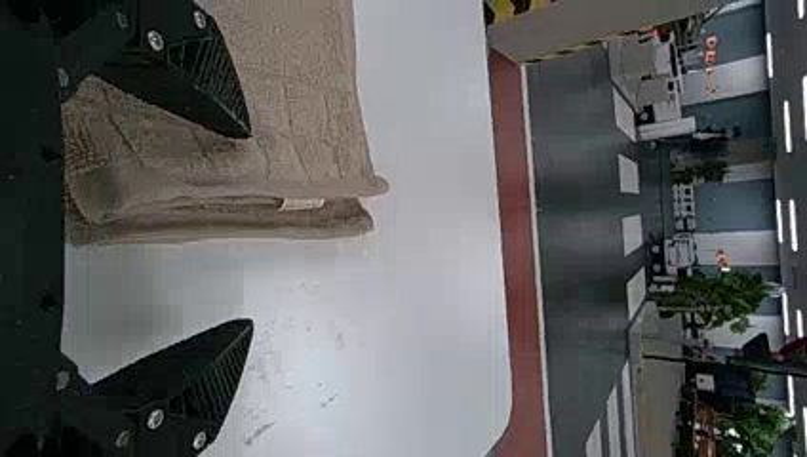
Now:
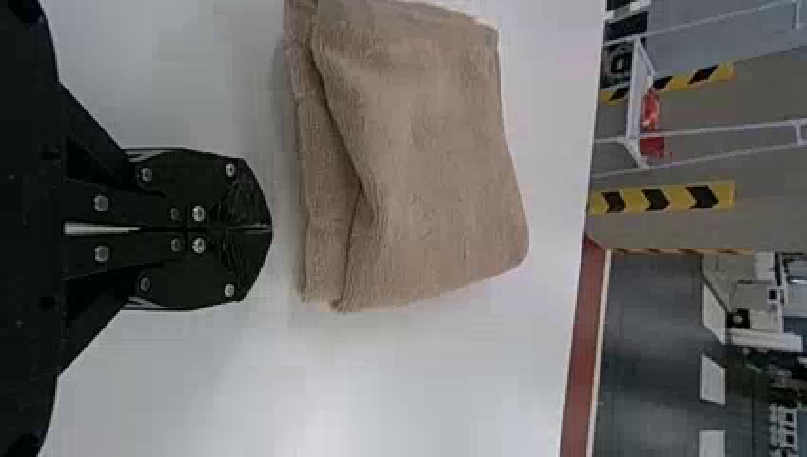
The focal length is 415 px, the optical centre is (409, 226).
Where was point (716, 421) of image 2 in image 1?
[633, 208]
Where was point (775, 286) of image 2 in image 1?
[672, 78]
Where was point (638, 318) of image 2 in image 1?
[560, 130]
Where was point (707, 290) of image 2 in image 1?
[616, 93]
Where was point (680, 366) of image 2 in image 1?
[601, 167]
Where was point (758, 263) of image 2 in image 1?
[657, 57]
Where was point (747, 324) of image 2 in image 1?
[652, 119]
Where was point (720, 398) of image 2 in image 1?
[635, 189]
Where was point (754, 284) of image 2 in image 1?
[655, 80]
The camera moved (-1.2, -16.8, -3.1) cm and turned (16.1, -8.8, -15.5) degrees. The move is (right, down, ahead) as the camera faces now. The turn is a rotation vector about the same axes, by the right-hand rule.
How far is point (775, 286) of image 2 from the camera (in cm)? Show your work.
Same point in image 1: (672, 78)
Lens distortion: small
Corrected for the turn = (672, 78) rotated by (-16.1, 8.8, 15.5) degrees = (777, 278)
Disparity in y = 278 - 286 = -8 px, too small to triangulate
Depth ≈ 665.6 cm
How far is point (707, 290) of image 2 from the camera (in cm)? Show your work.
Same point in image 1: (616, 93)
Lens distortion: small
Corrected for the turn = (616, 93) rotated by (-16.1, 8.8, 15.5) degrees = (709, 278)
Disparity in y = 278 - 290 = -12 px
Pixels from centre = 278 - 226 = 52 px
Depth = (focal length · move down - pixels from centre · move ahead) / disparity = (415 · (-16.8) - 52 · (-3.1)) / (-12) = (-6972 - (-161.2)) / (-12) = -6810.8 / (-12) = 567.6 cm
